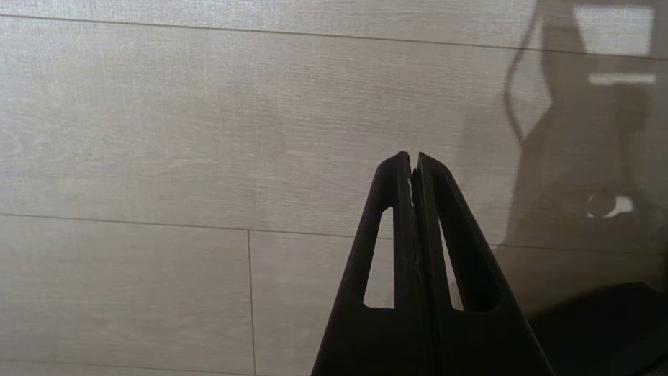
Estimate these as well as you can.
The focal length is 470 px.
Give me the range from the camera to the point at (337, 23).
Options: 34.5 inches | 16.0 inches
16.0 inches

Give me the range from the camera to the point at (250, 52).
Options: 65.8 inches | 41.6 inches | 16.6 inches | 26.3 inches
16.6 inches

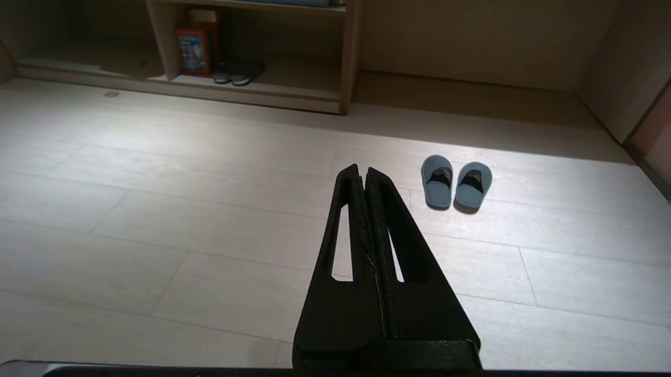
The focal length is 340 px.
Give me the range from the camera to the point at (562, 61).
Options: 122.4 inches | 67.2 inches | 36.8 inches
67.2 inches

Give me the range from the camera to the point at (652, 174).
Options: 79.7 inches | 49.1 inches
49.1 inches

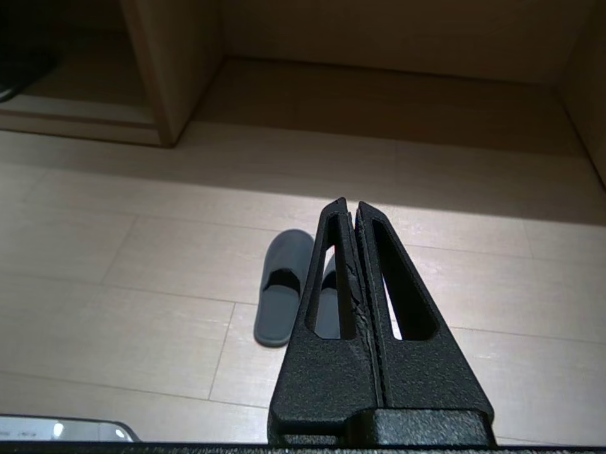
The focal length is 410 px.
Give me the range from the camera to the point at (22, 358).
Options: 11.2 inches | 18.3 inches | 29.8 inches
29.8 inches

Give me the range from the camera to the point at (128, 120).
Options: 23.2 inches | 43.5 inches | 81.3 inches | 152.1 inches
43.5 inches

